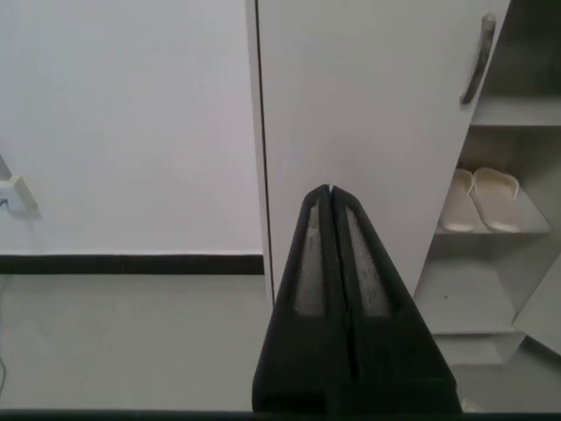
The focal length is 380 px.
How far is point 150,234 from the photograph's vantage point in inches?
39.09

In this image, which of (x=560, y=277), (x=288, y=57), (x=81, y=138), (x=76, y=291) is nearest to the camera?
(x=288, y=57)

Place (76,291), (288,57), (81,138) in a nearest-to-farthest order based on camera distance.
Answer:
1. (288,57)
2. (81,138)
3. (76,291)

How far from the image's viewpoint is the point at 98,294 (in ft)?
3.410

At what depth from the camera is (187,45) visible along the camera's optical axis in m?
0.694

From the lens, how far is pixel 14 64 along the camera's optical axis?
72.9 cm

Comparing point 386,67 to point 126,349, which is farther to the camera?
point 126,349

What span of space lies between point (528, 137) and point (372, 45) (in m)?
0.536

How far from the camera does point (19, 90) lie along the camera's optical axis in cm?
76.0

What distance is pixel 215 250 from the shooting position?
40.31 inches

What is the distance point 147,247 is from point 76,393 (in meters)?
0.361

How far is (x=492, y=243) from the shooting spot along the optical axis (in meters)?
0.891

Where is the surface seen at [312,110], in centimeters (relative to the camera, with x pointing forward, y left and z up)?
(45.2, -3.8, 11.7)

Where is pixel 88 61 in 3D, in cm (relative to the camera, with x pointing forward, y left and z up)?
(71.9, 34.7, 27.0)

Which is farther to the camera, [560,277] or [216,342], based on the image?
[216,342]

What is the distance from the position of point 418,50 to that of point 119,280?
0.950 metres

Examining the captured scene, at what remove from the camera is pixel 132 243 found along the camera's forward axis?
1015mm

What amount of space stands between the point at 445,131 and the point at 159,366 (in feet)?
2.593

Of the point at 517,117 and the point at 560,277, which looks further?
the point at 560,277

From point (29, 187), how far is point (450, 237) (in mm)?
1007

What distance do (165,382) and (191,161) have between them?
0.496 metres

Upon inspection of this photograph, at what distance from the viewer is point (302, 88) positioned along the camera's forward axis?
0.434 meters

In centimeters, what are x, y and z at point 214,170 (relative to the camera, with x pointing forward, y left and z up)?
(86.1, 14.4, 8.8)
